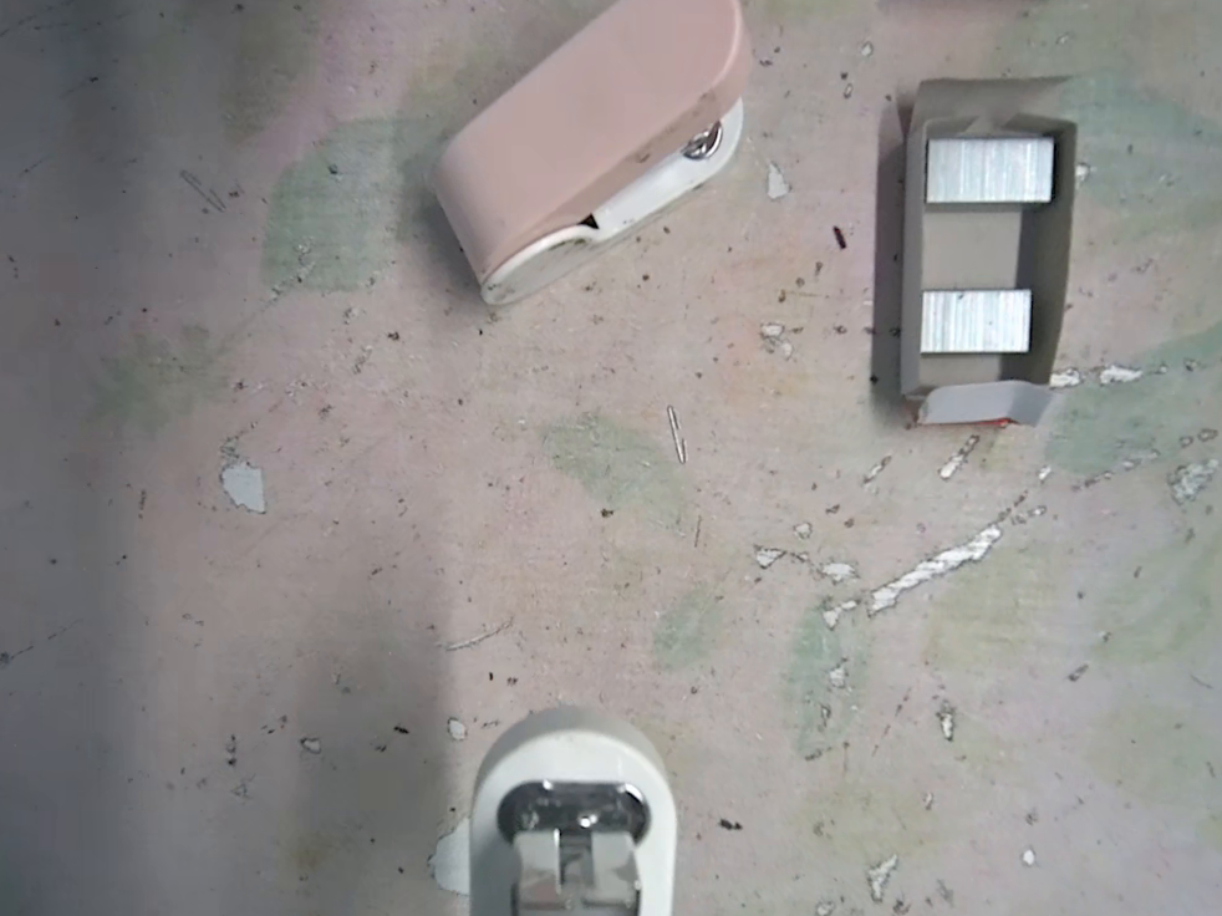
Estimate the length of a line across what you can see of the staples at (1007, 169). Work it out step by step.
Real size: about 2.6 cm
Opposite edges: (926, 169), (1053, 169)
Size in pixels = 1053 - 926 = 127 px
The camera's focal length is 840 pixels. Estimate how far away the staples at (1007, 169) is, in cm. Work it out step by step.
Depth = focal length * real size / size in pixels = 840 * 2.6 / 127 = 17.2 cm
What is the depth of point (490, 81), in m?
0.187
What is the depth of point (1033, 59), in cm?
17.9
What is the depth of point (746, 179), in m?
0.185
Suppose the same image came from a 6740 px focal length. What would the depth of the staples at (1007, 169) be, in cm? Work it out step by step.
Depth = focal length * real size / size in pixels = 6740 * 2.6 / 127 = 138.0 cm
